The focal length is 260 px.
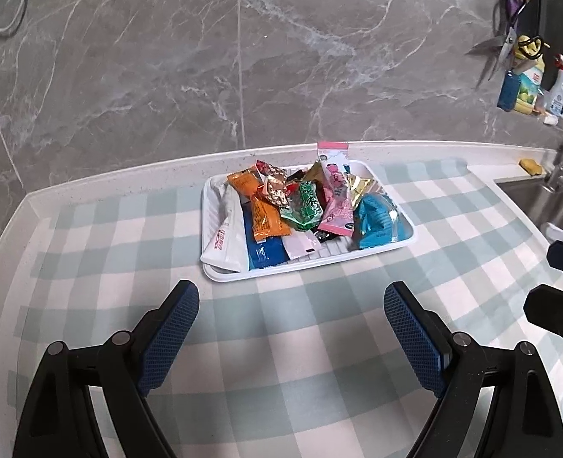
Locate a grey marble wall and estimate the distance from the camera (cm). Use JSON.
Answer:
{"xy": [299, 49], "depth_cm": 31.0}

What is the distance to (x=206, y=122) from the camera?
0.364 m

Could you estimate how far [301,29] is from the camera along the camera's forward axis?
288 mm

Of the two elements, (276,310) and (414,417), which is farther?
(276,310)

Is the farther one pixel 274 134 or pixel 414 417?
pixel 274 134

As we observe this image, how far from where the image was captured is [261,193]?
31.4cm

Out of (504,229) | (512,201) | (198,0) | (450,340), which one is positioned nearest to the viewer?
(450,340)

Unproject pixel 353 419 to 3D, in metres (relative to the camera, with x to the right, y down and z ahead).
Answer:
(0.064, 0.180, 0.190)

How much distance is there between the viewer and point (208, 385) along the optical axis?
0.215 metres

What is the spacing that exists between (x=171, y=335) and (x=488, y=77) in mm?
684

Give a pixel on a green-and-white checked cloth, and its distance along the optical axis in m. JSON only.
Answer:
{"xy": [299, 344], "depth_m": 0.250}

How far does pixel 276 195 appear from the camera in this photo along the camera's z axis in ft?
1.045

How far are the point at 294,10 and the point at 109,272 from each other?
441 millimetres

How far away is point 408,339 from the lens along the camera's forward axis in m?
0.085

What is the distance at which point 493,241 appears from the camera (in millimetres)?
344

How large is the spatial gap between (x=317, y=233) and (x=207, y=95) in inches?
9.84

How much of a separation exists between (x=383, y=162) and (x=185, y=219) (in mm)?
373

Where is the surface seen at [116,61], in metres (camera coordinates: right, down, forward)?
(-0.237, -0.229, 0.256)

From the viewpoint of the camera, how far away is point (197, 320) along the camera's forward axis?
26.6 cm
